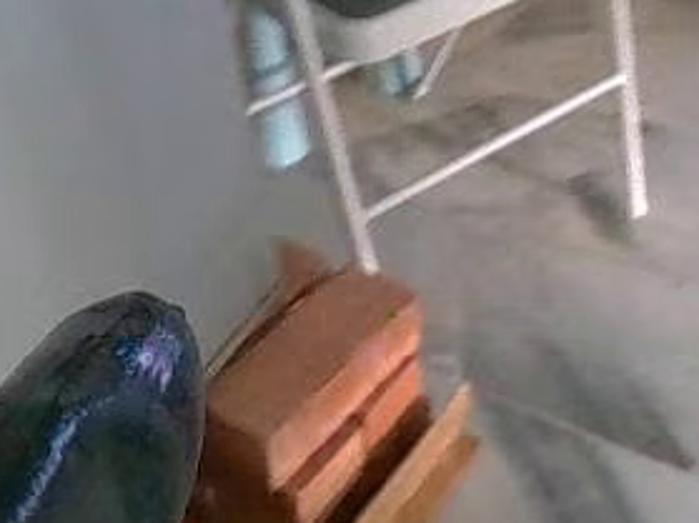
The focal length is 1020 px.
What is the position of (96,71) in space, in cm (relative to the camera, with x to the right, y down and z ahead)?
(-15.1, -11.4, 62.8)

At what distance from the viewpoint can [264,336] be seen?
34.86 inches

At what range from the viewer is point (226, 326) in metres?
0.837

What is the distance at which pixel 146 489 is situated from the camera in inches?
3.46

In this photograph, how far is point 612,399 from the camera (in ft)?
3.458

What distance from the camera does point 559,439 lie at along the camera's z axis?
1.020 m

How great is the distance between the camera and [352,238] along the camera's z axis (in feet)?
3.347

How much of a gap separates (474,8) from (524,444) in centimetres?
43.4

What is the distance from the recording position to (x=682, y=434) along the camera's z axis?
1006 mm

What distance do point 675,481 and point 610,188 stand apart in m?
0.485

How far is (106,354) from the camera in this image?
0.083 metres

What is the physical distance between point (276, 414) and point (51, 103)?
12.97 inches

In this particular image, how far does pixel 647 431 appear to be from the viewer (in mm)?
1014

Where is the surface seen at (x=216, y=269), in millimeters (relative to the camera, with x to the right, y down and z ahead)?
(-103, 7, 810)

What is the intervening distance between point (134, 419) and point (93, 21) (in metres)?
0.569

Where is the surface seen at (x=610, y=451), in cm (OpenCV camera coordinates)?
(26.4, 19.3, 99.9)

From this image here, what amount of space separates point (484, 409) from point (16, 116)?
62.7 cm
